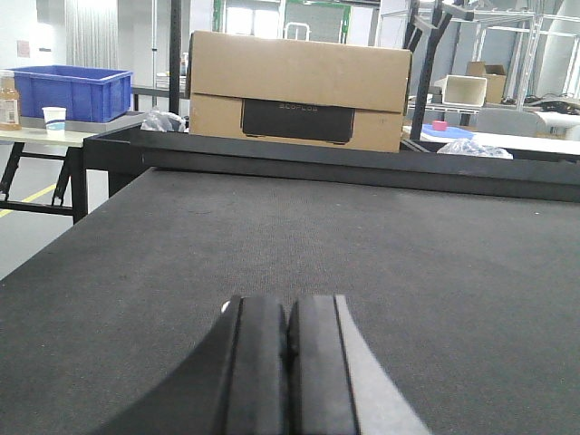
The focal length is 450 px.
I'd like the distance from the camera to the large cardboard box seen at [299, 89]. 925 mm
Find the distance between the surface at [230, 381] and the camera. 79 mm
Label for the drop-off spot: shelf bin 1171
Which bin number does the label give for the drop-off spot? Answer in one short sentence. The label gives shelf bin 1171.
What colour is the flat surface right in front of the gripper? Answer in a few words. Dark grey or black
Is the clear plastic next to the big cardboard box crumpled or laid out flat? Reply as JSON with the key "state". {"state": "crumpled"}
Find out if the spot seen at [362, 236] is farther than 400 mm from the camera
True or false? true
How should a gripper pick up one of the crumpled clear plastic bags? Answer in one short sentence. Pinch a loose fold of the plastic gently and lift it slowly.
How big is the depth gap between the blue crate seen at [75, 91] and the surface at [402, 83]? 467 mm
